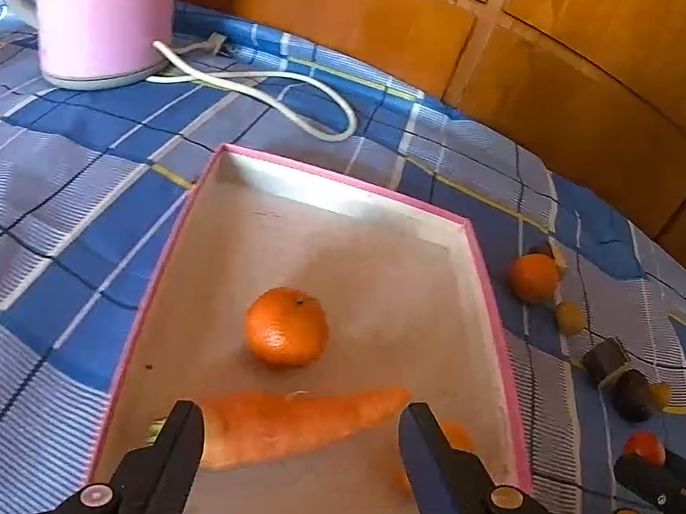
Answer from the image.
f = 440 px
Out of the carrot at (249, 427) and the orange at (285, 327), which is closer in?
It looks like the carrot is nearer.
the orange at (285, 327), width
Maybe 3.7 cm.
